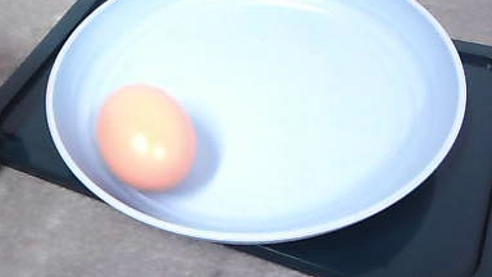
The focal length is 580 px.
I'm curious, is the egg wider than 1.8 centimetres?
yes

Tell me: right or left, which way does the black tray at (434, 254) have to move to be centred across the width of the photo?
left

Compared to the black tray at (434, 254), is the egg down or up on screen?
up

Reply with right or left: which side of the black tray at (434, 254) is the plate at (317, 82) on in the image?
left

Along the camera's axes, how far is it from the egg at (146, 136) to the plate at (317, 82) in each of left/right, up/down and forward/back? Use cm.
right 8.7 centimetres; up 3.2 centimetres; forward 5.6 centimetres

